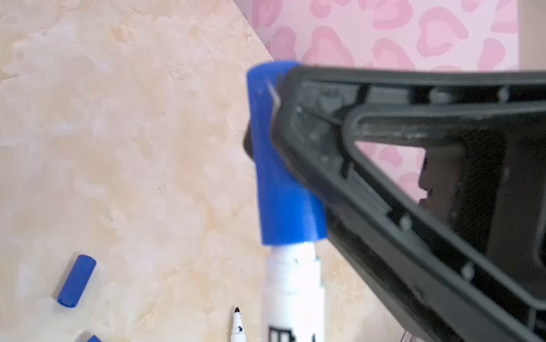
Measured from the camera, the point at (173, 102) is 46.0cm away.
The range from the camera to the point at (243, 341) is 34.6cm.
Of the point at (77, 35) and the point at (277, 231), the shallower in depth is the point at (277, 231).
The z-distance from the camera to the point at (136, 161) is 38.9cm.
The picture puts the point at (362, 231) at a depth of 8.3cm.
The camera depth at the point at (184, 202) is 39.9cm.
